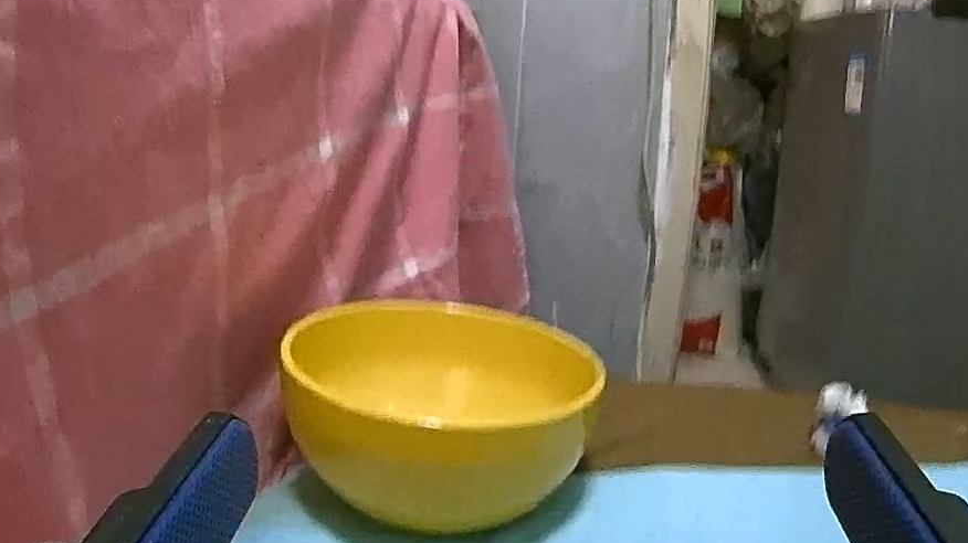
What's the depth of the yellow bowl in this frame in m? Reply in plain English.
Answer: Roughly 0.319 metres from the viewpoint.
narrower than 0.05 metres, the yellow bowl? (Y/N)
Answer: N
From where this photo was taken, how far away is the grey fridge in m? Reply in plain English.
Answer: 1.008 metres.
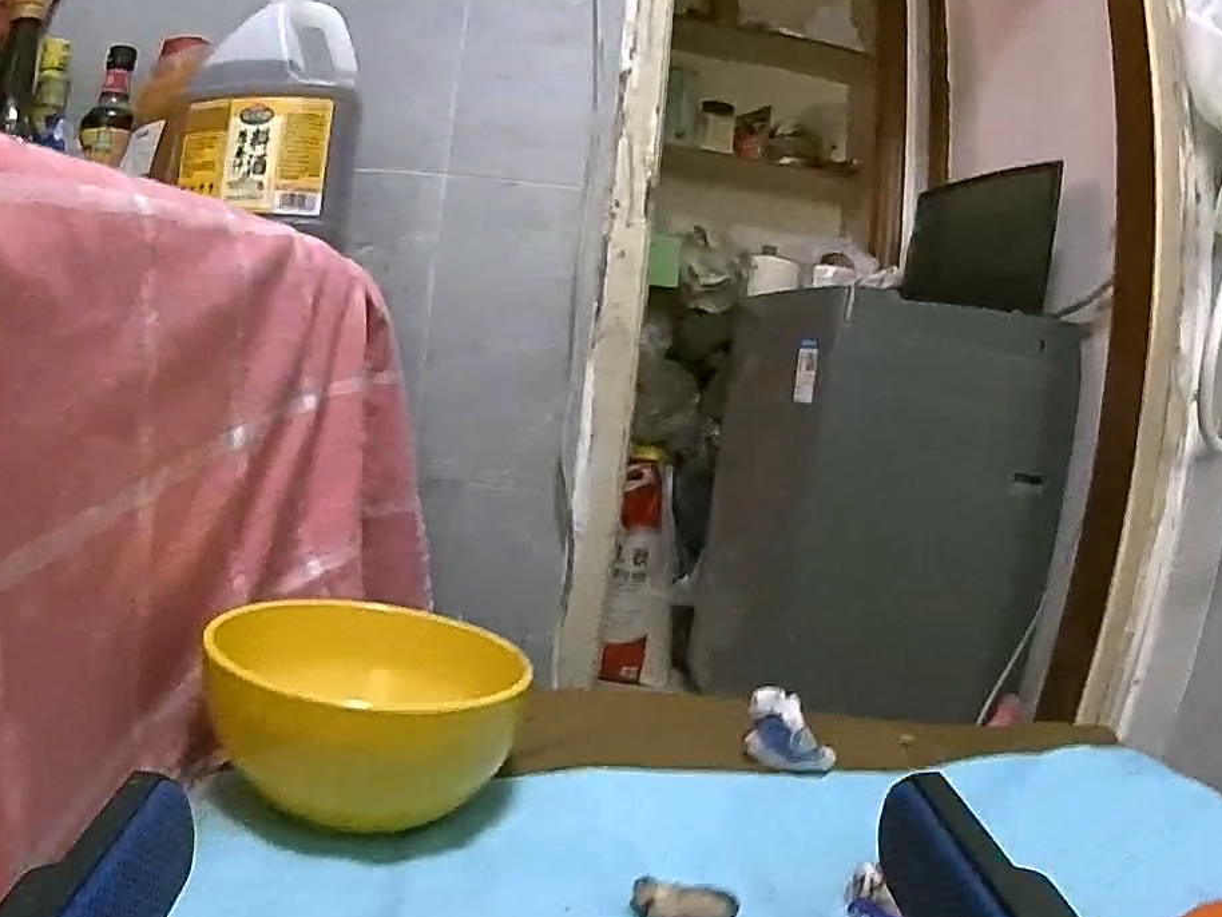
What's the depth of the yellow bowl in this frame in m? Reply in plain English.
Answer: Roughly 0.268 metres from the viewpoint.
